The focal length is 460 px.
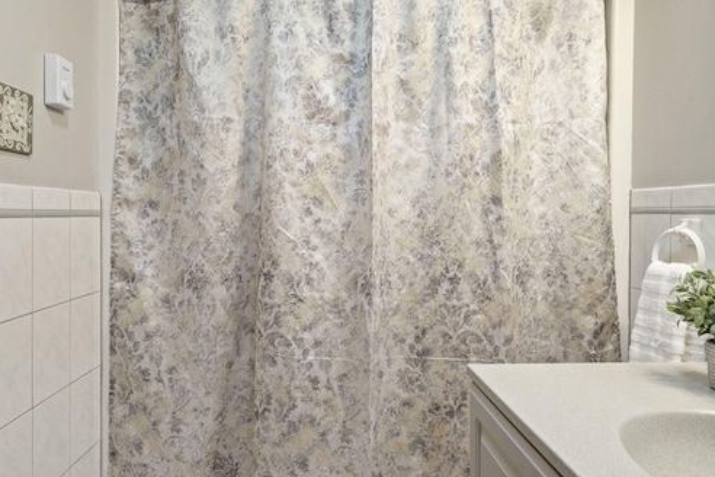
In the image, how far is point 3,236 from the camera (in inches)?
38.6

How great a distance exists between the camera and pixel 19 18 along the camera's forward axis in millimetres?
1025

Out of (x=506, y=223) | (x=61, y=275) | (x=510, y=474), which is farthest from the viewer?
(x=506, y=223)

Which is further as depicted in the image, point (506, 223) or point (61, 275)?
point (506, 223)

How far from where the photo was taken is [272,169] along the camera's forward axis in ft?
4.62

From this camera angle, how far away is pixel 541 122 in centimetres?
149

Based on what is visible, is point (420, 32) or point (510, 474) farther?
point (420, 32)

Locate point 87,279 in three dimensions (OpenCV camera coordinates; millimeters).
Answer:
(-817, 125, 1368)

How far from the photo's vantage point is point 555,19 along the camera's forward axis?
1.49 m

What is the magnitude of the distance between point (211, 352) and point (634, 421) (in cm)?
115

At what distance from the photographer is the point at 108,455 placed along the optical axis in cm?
148

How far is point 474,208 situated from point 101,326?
1.24m

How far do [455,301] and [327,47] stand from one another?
0.90 m

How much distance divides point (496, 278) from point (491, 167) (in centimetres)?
34

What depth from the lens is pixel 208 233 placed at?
1433 mm

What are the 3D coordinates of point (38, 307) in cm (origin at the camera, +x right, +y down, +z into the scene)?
(-79, 17, 112)

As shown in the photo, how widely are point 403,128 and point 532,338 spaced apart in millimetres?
783

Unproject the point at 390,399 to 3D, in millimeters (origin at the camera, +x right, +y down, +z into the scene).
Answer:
(100, 504, 1491)

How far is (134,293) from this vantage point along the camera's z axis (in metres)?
1.47

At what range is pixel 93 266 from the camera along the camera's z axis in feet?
4.60

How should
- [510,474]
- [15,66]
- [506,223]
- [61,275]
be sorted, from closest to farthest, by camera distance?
[510,474]
[15,66]
[61,275]
[506,223]

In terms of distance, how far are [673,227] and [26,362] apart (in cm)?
166

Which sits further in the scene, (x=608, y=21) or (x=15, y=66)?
(x=608, y=21)
